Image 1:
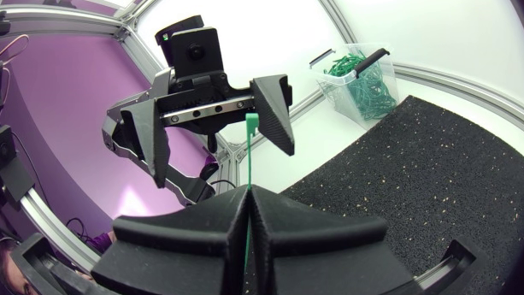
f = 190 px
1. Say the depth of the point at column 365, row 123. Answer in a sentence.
I'd estimate 45.0 cm.
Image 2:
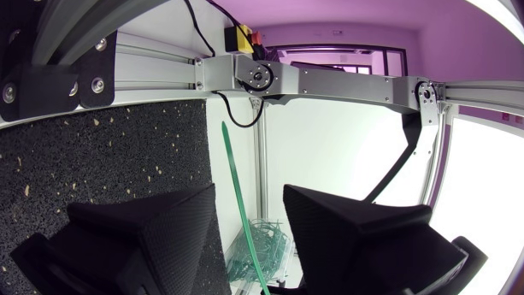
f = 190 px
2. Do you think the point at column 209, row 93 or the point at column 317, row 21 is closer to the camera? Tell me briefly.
The point at column 209, row 93, it seems.
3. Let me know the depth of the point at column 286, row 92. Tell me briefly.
27.1 cm or so.
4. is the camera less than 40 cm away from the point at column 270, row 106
no
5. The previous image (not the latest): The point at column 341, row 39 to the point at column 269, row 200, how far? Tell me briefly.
Somewhere around 85.3 cm.
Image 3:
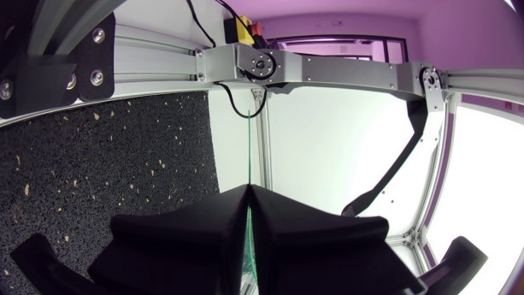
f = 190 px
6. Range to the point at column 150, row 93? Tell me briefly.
19.9 cm or so.
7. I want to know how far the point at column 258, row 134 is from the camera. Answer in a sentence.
It's roughly 72.5 cm from the lens.
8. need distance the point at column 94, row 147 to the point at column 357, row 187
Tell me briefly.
roughly 81.8 cm
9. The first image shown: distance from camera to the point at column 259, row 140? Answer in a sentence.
The depth is 81.3 cm.
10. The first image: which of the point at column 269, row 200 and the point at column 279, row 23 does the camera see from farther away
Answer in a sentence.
That's the point at column 279, row 23.
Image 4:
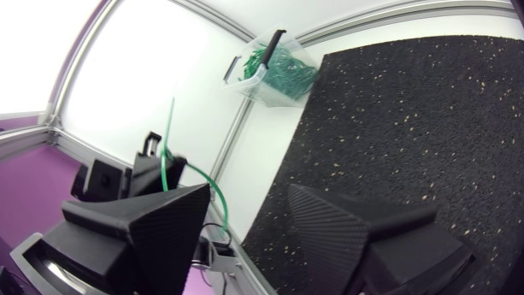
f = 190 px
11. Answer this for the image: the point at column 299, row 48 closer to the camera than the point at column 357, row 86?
no
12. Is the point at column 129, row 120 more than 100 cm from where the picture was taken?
no
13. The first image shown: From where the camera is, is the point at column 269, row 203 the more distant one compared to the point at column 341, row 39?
no
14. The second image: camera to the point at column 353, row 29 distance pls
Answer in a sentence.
I'd say 219.3 cm.
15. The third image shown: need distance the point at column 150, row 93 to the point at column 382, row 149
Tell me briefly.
Approximately 75.8 cm.
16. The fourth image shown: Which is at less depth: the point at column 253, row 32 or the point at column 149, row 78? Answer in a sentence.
The closer one is the point at column 149, row 78.
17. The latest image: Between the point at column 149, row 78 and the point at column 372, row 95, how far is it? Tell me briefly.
Roughly 72.9 cm.
